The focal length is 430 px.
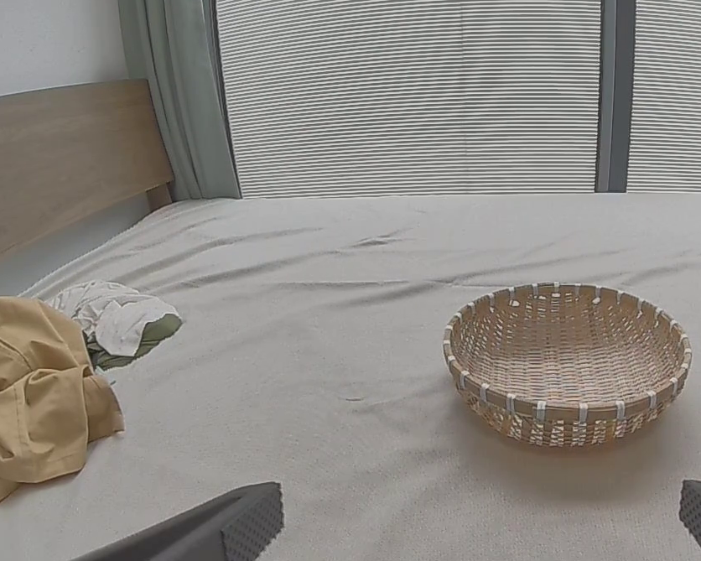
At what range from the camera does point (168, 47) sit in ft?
4.672

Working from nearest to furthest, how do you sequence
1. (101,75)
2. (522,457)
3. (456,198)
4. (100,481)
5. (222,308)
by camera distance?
1. (522,457)
2. (100,481)
3. (222,308)
4. (456,198)
5. (101,75)

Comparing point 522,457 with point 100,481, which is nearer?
point 522,457

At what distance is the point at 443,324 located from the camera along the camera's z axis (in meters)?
0.639

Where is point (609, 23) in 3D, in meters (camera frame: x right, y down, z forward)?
(0.746, -0.804, 1.047)

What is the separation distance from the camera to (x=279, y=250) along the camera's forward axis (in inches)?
41.21

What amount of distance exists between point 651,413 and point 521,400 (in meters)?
0.127

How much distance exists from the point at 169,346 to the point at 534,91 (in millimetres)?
1272

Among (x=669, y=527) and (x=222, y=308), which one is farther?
(x=222, y=308)

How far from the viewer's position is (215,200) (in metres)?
1.624

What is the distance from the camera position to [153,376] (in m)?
0.650

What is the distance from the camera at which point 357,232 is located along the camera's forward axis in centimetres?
109.2

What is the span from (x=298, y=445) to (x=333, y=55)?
1343 millimetres

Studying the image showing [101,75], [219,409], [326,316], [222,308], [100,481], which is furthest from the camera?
[101,75]

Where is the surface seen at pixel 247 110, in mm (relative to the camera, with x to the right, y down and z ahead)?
(-402, -622, 1601)

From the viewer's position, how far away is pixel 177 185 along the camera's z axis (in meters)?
1.674

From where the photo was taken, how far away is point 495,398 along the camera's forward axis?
1.210 ft

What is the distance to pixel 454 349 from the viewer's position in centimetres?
47.5

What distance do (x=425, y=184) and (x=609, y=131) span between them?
25.66 inches

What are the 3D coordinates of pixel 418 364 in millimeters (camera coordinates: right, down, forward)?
(87, 110, 564)

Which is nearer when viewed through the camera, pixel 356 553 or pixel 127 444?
pixel 356 553

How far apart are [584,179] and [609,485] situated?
1.273 metres

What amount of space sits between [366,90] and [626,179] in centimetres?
92.9
